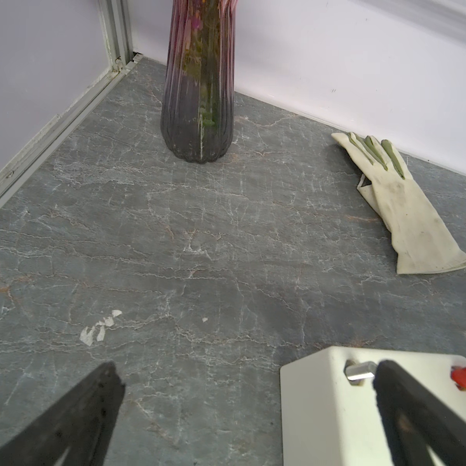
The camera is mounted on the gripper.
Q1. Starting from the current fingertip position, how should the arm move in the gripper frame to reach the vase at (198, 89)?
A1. left by 2.0 inches, then up by 3.4 inches, then forward by 11.2 inches

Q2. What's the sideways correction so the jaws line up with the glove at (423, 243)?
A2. right by 10.5 inches

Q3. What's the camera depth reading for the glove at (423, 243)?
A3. 15.1 inches

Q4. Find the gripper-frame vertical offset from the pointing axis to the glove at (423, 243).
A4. down by 4.0 inches

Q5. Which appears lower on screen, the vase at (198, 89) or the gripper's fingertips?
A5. the gripper's fingertips

